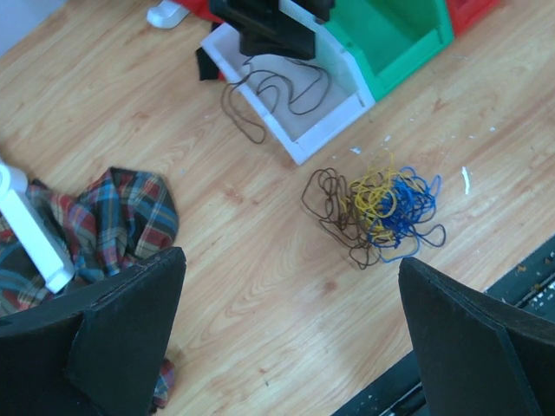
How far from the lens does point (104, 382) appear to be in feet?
0.292

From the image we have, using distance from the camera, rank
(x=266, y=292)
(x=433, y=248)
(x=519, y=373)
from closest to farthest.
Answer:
(x=519, y=373) < (x=433, y=248) < (x=266, y=292)

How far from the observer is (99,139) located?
0.543m

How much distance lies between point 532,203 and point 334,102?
26.7cm

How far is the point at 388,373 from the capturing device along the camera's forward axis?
17.14 inches

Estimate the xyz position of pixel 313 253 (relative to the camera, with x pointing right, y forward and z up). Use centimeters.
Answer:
(4.5, 46.4, -5.6)

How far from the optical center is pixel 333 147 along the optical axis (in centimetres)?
47.9

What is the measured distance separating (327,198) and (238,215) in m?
0.116

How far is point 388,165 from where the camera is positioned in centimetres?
46.3

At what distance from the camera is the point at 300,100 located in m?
0.494

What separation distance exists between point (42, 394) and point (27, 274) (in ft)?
1.536

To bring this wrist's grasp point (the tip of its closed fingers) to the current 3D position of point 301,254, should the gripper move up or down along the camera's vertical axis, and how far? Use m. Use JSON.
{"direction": "down", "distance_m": 0.038}

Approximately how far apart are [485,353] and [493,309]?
1.3 cm

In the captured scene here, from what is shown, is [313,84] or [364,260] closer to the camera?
[364,260]

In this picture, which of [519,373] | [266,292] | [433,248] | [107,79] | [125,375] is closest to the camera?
[519,373]

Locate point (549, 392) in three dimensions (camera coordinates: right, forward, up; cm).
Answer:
(4.5, 5.9, -3.0)

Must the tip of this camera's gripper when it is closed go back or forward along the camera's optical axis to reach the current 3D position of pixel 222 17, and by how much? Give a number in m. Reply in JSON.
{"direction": "forward", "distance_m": 0.089}

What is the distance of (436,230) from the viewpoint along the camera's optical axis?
44.0 centimetres

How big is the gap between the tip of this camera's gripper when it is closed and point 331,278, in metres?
0.319

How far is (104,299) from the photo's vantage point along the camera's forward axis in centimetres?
9.2

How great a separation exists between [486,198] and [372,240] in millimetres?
155

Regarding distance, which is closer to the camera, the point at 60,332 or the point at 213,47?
the point at 60,332

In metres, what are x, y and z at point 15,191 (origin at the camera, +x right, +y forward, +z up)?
(-0.349, 0.508, 0.021)

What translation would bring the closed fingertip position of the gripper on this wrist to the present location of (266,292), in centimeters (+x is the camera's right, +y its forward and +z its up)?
(-1.8, 31.8, -8.5)

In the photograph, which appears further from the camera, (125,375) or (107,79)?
(107,79)

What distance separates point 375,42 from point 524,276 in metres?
0.343

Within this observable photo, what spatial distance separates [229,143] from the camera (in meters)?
0.506
